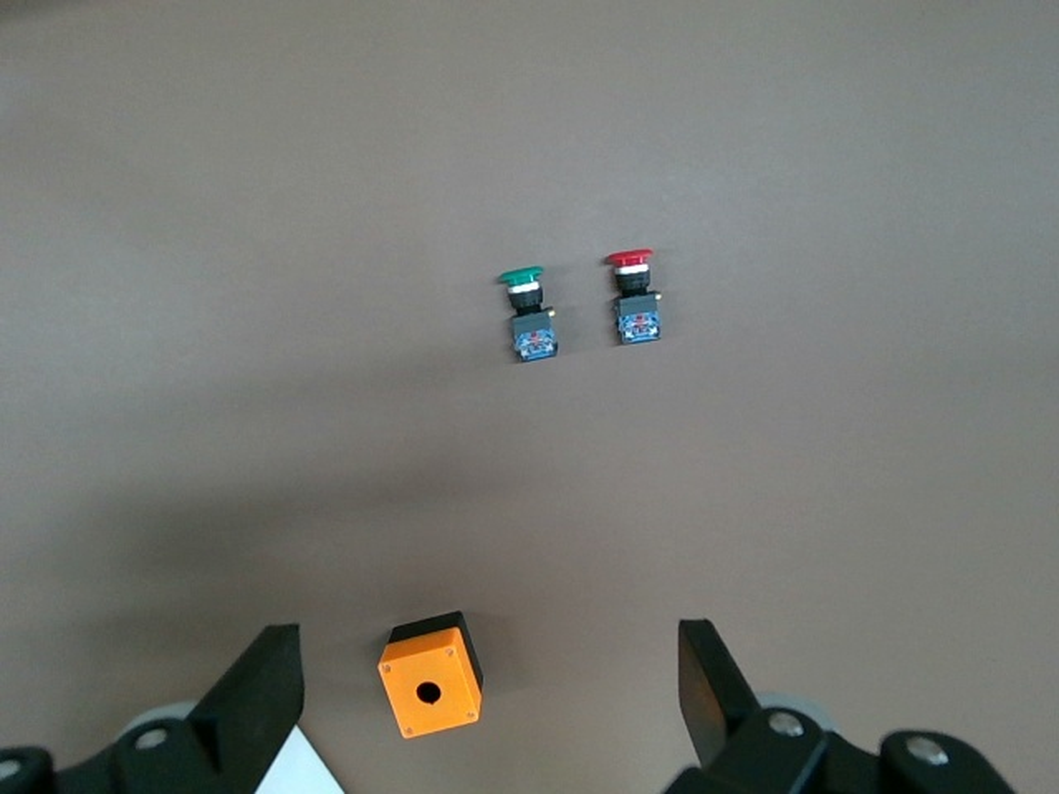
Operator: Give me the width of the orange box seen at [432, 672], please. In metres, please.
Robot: 0.087 m.
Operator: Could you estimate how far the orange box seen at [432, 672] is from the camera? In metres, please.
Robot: 0.575 m.
